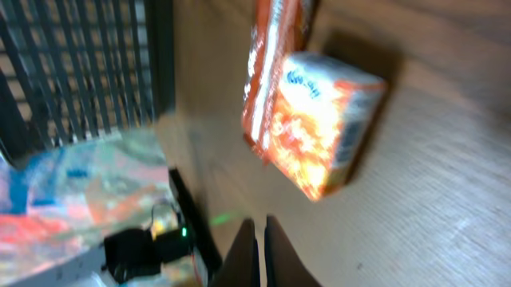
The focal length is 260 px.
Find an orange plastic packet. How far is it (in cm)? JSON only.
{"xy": [327, 99], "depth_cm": 12.4}
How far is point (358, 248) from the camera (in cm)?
16.2
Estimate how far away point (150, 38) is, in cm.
43.3
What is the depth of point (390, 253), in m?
0.142
